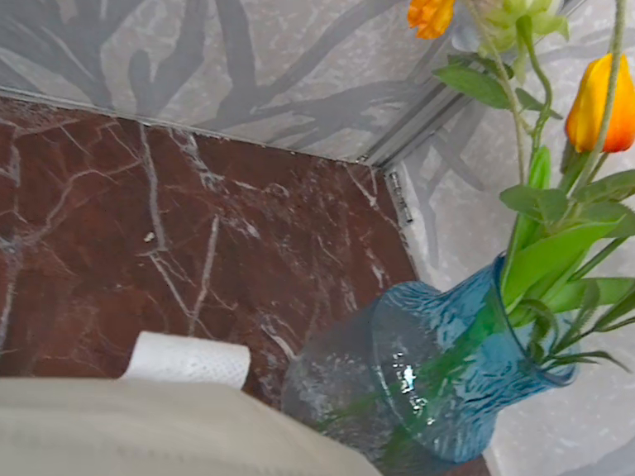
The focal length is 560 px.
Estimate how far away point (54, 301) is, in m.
0.34
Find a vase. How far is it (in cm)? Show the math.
Pixel: (403, 379)
Edges: (372, 302), (473, 457)
Size in the image = √((473 - 372)² + (457 - 302)²) = 185 px
Actual size ≈ 11.6 cm
Depth = focal length × actual size / size in the image = 560 × 11.6 / 185 = 35.1 cm
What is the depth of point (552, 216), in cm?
29.7
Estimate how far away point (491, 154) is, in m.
0.59
